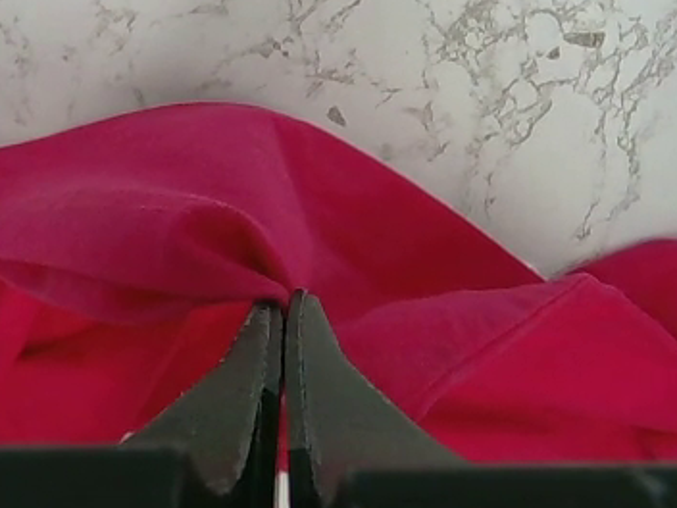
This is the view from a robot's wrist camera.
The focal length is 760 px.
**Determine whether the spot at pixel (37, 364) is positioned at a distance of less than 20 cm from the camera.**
no

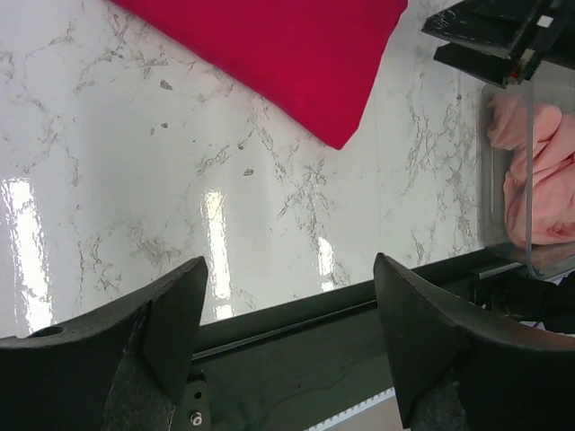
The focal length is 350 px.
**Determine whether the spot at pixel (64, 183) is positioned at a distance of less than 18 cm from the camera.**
no

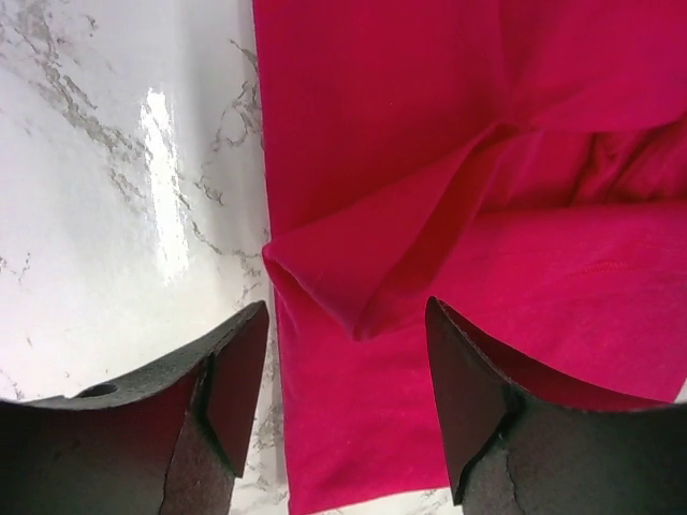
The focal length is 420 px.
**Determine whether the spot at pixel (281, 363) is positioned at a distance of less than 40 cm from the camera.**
yes

